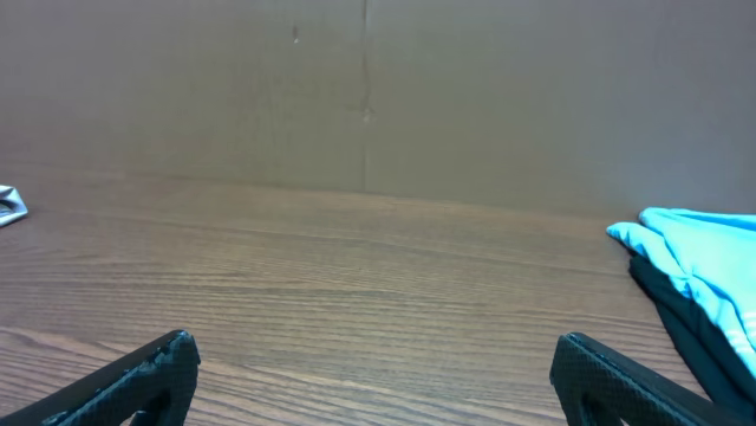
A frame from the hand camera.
Q1. How far forward until the jaws are level with the cloth at (x=710, y=356)?
A1. Approx. 18.2 cm

Q2. Would the jaws have to travel up or down in the wrist-cam image to be aimed directly at the cloth at (x=710, y=356)?
A2. Down

Q3. Give the lateral move that would center the gripper on the cloth at (x=710, y=356).
A3. Right by 29.5 cm

